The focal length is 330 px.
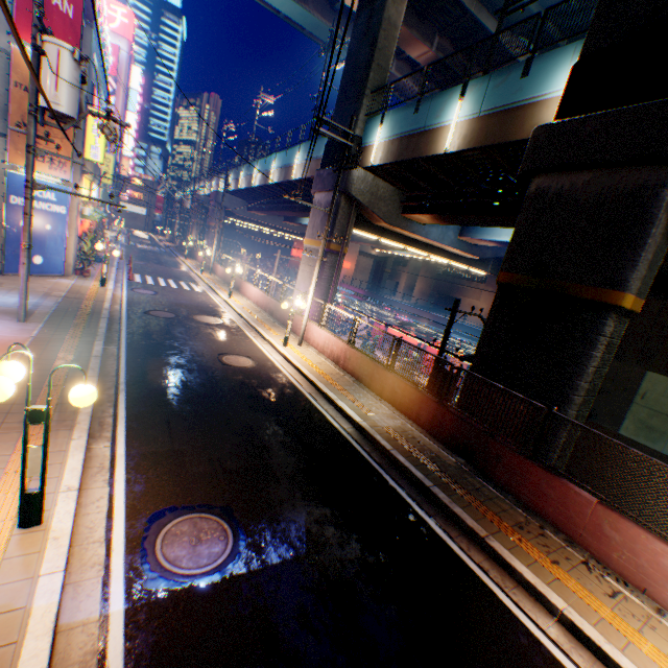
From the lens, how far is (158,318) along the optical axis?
49.3ft

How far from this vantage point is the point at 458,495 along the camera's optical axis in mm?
7250

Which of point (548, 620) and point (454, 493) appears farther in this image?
point (454, 493)

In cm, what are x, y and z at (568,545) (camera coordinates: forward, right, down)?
(652, 457, 413)

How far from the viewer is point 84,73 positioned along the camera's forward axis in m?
9.75

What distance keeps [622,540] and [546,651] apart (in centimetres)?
278

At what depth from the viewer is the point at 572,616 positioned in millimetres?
4980

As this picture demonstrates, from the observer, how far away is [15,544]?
13.2ft

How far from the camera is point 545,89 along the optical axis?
33.6 ft

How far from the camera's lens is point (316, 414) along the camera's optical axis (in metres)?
9.75

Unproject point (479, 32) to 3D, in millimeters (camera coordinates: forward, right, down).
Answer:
(27266, 11886, -24582)

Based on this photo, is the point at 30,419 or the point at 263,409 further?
the point at 263,409

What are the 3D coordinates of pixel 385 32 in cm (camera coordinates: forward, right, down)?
(1716, 265, -1547)

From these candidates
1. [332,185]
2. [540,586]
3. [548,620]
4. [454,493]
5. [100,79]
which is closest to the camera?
[548,620]

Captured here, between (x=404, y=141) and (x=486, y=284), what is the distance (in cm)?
4707

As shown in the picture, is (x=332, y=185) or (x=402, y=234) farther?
(x=402, y=234)

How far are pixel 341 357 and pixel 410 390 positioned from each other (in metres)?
4.01

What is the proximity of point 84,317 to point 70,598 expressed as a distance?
1094 cm

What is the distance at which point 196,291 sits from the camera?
23.6m

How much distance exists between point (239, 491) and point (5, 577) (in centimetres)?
306

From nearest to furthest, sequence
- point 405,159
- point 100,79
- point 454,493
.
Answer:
point 454,493, point 405,159, point 100,79

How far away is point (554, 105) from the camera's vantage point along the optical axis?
998cm

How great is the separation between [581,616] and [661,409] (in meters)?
13.3
